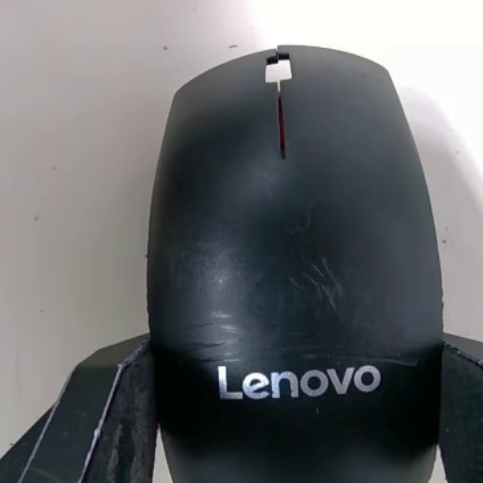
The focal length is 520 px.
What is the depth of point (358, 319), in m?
0.083
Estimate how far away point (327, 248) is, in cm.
8.5
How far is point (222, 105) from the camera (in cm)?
9.8
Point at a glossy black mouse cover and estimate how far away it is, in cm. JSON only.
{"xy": [295, 268], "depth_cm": 8.5}
